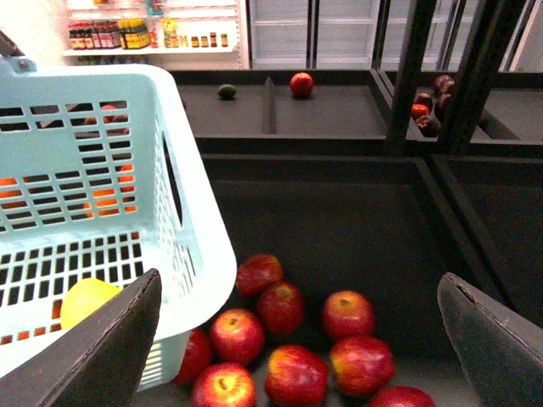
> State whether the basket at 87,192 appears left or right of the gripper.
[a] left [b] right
[a]
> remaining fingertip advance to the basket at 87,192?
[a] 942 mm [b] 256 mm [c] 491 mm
[b]
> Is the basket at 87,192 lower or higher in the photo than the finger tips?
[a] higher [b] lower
[a]
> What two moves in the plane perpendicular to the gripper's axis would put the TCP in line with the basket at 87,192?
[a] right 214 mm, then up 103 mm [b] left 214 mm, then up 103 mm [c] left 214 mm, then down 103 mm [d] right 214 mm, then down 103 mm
[c]
